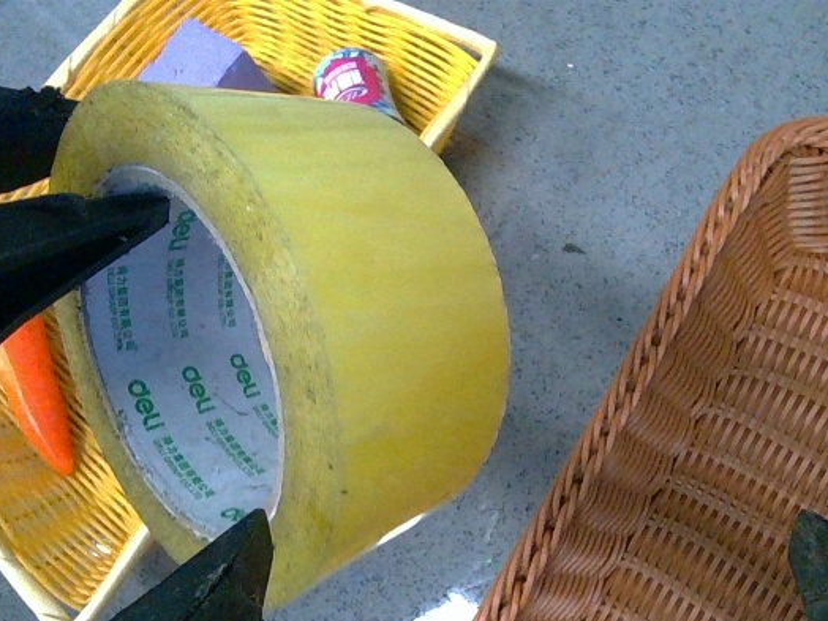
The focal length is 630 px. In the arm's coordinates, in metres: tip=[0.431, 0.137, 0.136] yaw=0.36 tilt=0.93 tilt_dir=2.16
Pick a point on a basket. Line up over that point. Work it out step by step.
Basket: pixel (792, 378)
Where the gripper would land: (608, 596)
Offset right in the image ≈ 0.094 m
Offset up in the image ≈ 0.098 m
Image right, in the arm's axes = (cos(yaw), sin(yaw)) = (cos(0.36), sin(0.36)) = (0.936, 0.352)
Image up, in the arm's axes = (-sin(yaw), cos(yaw)) = (-0.352, 0.936)
Move = offset right * image right + offset up * image up = 0.094 * (0.936, 0.352) + 0.098 * (-0.352, 0.936) = (0.053, 0.125) m
Goal = tip + move = (0.431, 0.137) + (0.053, 0.125) = (0.484, 0.262) m
Length of the move = sqrt(0.053^2 + 0.125^2) = 0.136 m
Lined up already (within 0.02 m)? 0.136 >= 0.02, so no
